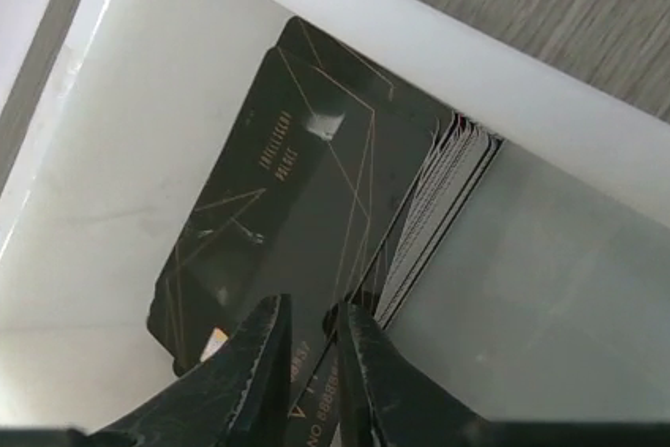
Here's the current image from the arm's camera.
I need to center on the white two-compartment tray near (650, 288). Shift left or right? Right, no doubt.
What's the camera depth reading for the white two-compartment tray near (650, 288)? It's roughly 0.148 m from the lens.
